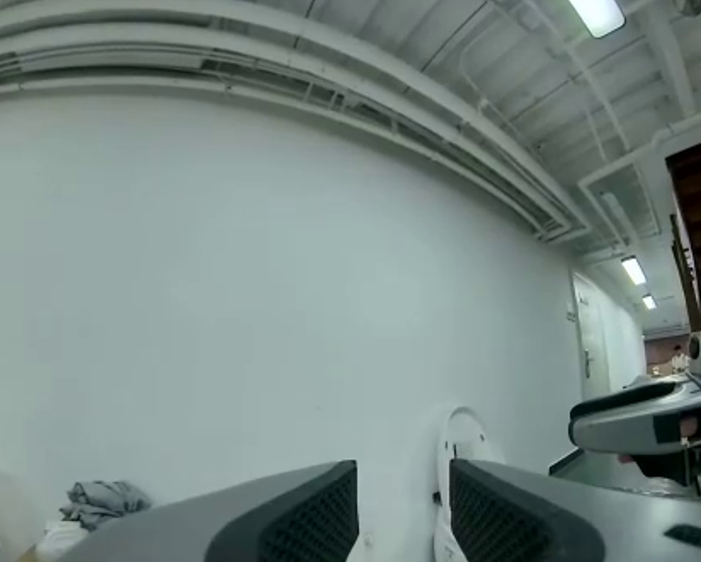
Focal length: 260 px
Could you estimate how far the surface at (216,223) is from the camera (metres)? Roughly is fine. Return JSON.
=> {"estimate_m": 1.07}
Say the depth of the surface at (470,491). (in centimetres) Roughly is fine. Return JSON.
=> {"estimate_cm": 7}
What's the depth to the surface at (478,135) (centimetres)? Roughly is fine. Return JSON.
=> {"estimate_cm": 146}
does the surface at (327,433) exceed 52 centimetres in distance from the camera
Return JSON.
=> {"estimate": true}
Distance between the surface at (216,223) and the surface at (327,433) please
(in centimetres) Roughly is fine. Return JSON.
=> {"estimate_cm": 97}
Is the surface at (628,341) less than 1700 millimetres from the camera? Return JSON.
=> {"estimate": false}
